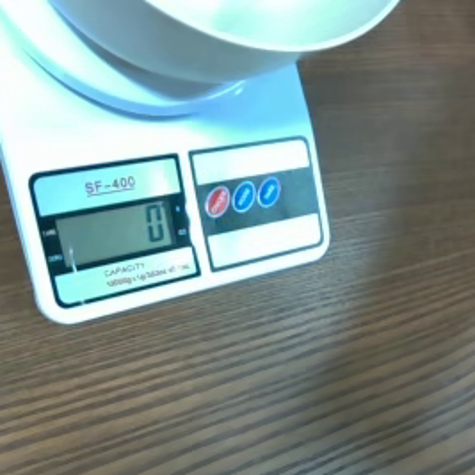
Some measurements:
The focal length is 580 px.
[request] How far should the jaws open to grab the display? Use cm. Reply in plain English.
[reply] About 1.9 cm across.
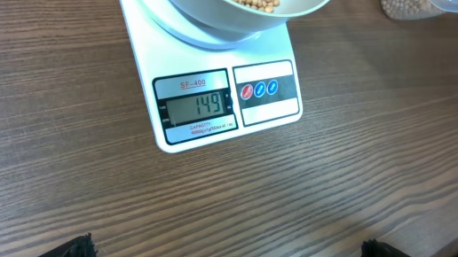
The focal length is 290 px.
[request] How far should the jaws open to grab the scale display at <196, 107>? Use cm. Reply in plain English.
[reply] About 2.0 cm across.
